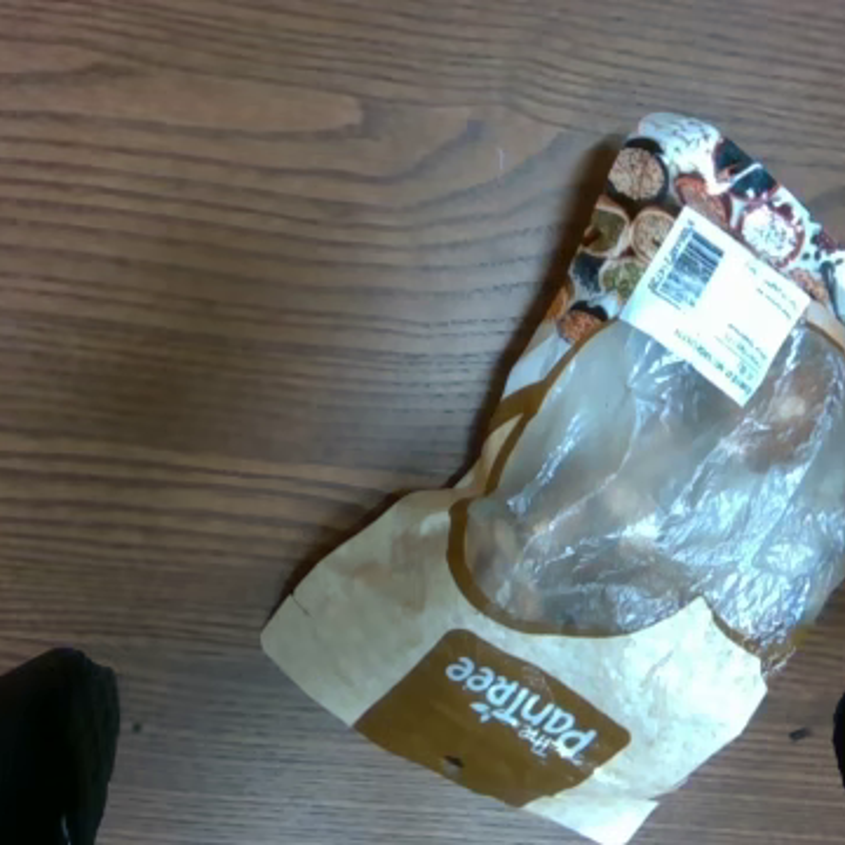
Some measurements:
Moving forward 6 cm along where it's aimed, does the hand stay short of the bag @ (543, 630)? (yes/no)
Yes
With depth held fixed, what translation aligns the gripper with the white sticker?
Roughly 7.0 cm to the right and 0.8 cm up.
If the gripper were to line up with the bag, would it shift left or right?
Right for the bag.
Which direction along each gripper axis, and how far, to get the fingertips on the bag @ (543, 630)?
Measured from the fingertips in the gripper's frame, the bag @ (543, 630) lies 2.2 cm to the right, 7.8 cm down and 10.2 cm forward.
